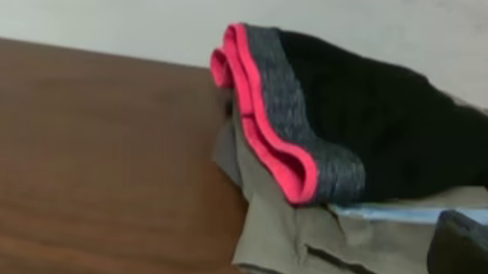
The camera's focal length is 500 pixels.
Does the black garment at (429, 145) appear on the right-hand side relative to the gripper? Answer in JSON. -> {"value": true}
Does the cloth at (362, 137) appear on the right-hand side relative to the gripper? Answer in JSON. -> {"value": true}
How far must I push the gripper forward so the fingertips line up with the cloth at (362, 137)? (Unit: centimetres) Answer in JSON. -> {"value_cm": 25.8}
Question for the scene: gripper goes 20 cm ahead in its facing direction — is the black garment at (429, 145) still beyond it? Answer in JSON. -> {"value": true}
